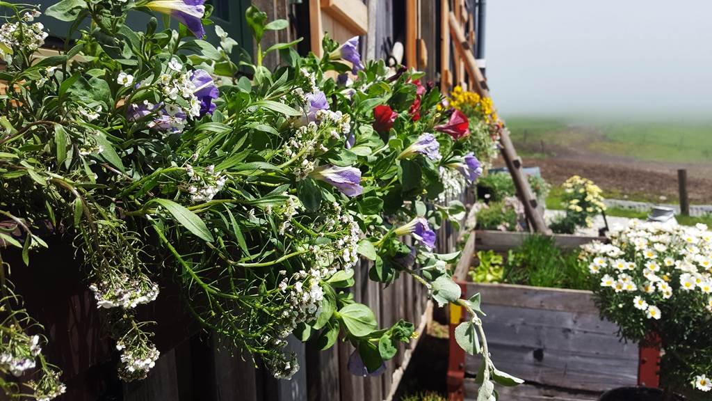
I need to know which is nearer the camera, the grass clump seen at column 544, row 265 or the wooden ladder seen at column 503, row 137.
The grass clump, by the look of it.

